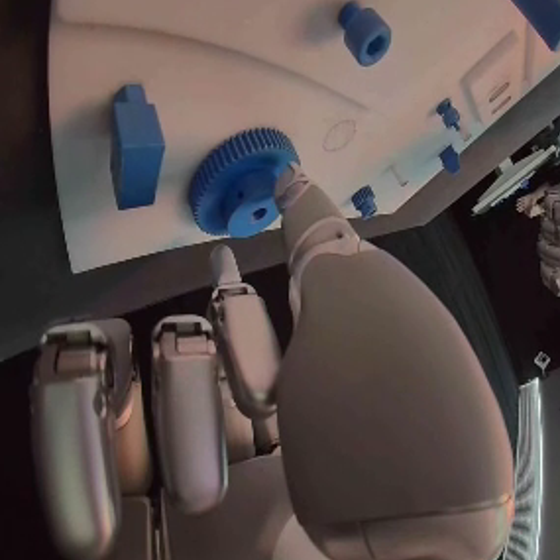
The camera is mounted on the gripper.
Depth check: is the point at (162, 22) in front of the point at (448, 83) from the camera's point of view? Yes
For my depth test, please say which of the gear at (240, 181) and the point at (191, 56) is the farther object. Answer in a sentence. From the camera's viewpoint, the farther of the gear at (240, 181) and the point at (191, 56) is the gear at (240, 181).
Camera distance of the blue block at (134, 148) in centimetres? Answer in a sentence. Looking through the camera, the blue block at (134, 148) is about 6.0 cm away.
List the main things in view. Robot hand, blue parts, pale board, part of a person
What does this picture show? A robotic hand is reaching towards a blue toothed gear on a pale board that also holds other blue parts.
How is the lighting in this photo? Dim, with dark surroundings
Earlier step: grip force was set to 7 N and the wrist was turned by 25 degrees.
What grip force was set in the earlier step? The grip force was set to 7 N.
